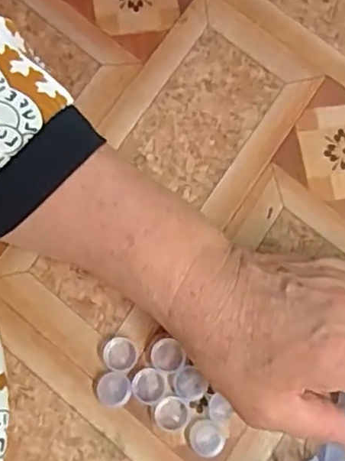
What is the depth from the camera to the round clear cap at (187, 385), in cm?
35.1
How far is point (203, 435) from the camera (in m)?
0.337
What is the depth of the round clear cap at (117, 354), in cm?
35.4
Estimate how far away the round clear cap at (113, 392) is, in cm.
34.9
